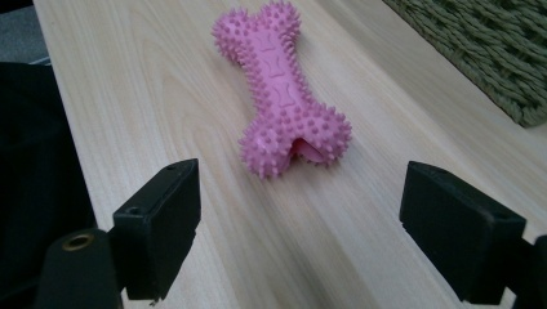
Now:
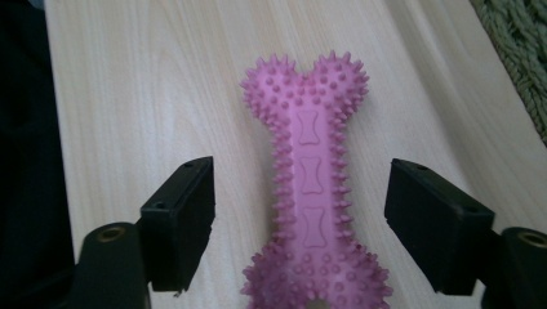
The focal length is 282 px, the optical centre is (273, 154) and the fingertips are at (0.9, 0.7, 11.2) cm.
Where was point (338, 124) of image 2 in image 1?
[285, 37]
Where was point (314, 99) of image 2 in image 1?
[265, 26]
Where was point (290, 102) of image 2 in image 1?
[249, 30]
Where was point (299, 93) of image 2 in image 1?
[254, 24]
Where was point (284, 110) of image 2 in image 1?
[245, 36]
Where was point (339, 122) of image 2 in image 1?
[286, 36]
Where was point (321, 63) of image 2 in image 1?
[265, 6]
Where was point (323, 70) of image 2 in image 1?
[267, 8]
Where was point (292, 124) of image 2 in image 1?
[253, 42]
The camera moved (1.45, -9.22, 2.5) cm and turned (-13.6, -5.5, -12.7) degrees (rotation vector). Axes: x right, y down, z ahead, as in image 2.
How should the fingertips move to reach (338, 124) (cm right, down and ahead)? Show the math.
Match in image 1: (285, 37)
Lens distortion: small
Without the rotation = (285, 37) rotated by (13.6, 5.5, 12.7) degrees = (354, -44)
Shift in y = -44 - 124 = -168 px
Pixels from centre = -44 - 154 = -198 px
Depth = (focal length × move down - pixels from centre × move ahead) / shift = (282 × (-9.22) - (-198) × 2.5) / (-168) = (-2600.04 - (-495)) / (-168) = -2105.04 / (-168) = 12.5 cm
Right of the camera = (x - centre x) × depth / focal length = (338 - 273) × 12.5 / 282 = 2.9 cm
Down from the camera = (y - centre y) × depth / focal length = (124 - 154) × 12.5 / 282 = -1.3 cm
From the fingertips = (right, down, depth) - fingertips = (2.9, -1.3, 12.5) - (0.9, 0.7, 11.2) = (2.0, -2.0, 1.3) cm
Would closing now pinch that exact spot? no
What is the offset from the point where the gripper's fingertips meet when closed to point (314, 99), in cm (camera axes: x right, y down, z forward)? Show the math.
Match in image 1: (265, 26)
Lens distortion: small
Without the rotation = (265, 26) rotated by (13.6, 5.5, 12.7) degrees = (334, -62)
Shift in y = -62 - 99 = -161 px
Pixels from centre = -62 - 154 = -216 px
Depth = (focal length × move down - pixels from centre × move ahead) / shift = (282 × (-9.22) - (-216) × 2.5) / (-161) = (-2600.04 - (-540)) / (-161) = -2060.04 / (-161) = 12.8 cm
Right of the camera = (x - centre x) × depth / focal length = (314 - 273) × 12.8 / 282 = 1.9 cm
Down from the camera = (y - centre y) × depth / focal length = (99 - 154) × 12.8 / 282 = -2.5 cm
From the fingertips = (right, down, depth) - fingertips = (1.9, -2.5, 12.8) - (0.9, 0.7, 11.2) = (1.0, -3.2, 1.6) cm
Would closing now pinch that exact spot? no
